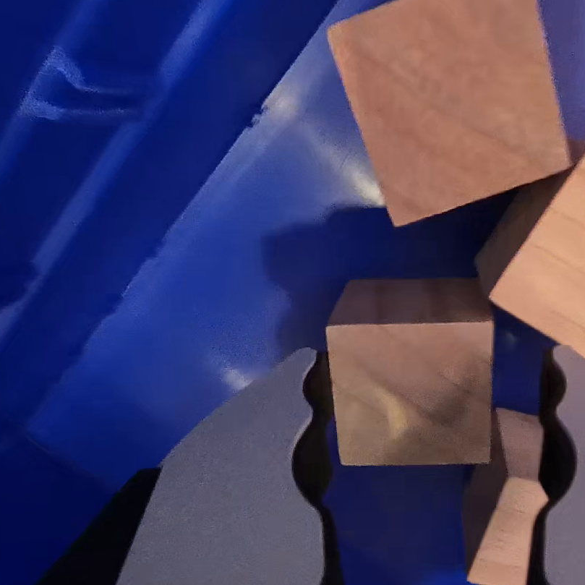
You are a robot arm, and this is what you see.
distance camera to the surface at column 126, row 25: 10.0 cm
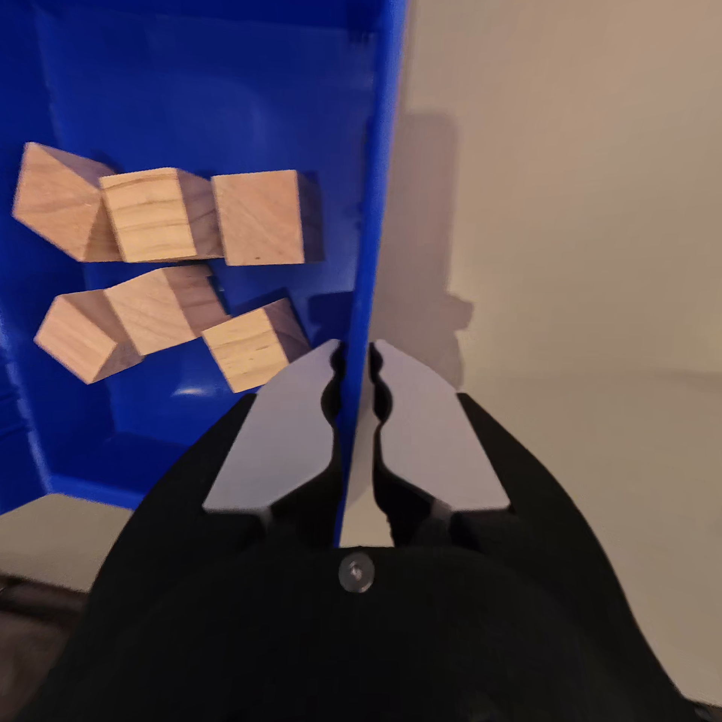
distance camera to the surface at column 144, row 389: 22.8 cm
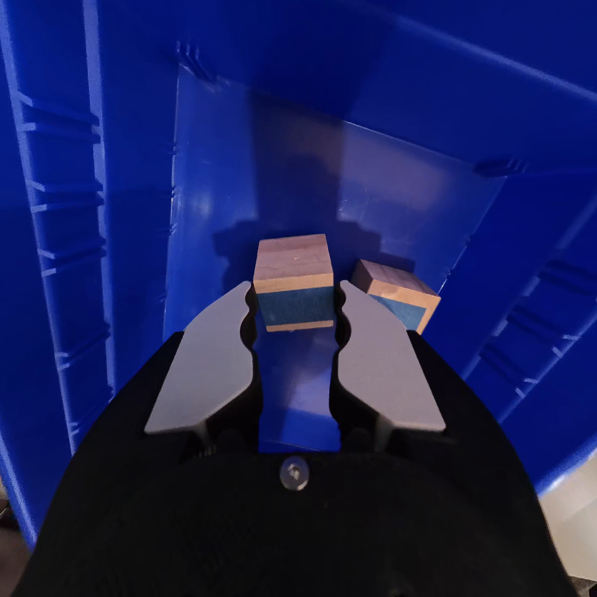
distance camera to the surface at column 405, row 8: 5.9 cm
